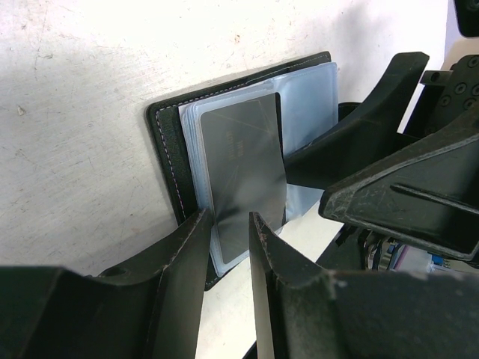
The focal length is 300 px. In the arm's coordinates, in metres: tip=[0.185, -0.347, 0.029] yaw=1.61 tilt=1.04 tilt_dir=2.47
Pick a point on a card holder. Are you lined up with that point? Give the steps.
Card holder: pixel (163, 119)
Where the gripper would land if lowered vertically: (220, 214)
Offset right in the image ≈ -0.029 m
Offset up in the image ≈ 0.048 m
Image right, in the arm's axes = (cos(yaw), sin(yaw)) = (cos(1.61), sin(1.61)) = (-0.039, 0.999)
Image up, in the arm's axes = (-sin(yaw), cos(yaw)) = (-0.999, -0.039)
Move = offset right · image right + offset up · image up = -0.029 · (-0.039, 0.999) + 0.048 · (-0.999, -0.039) = (-0.047, -0.031) m
Goal = tip + move = (0.185, -0.347) + (-0.047, -0.031) = (0.138, -0.378) m
Distance to move = √((-0.047)² + (-0.031)²) = 0.056 m
Lined up (within 0.02 m)? 0.056 ≥ 0.02, so no
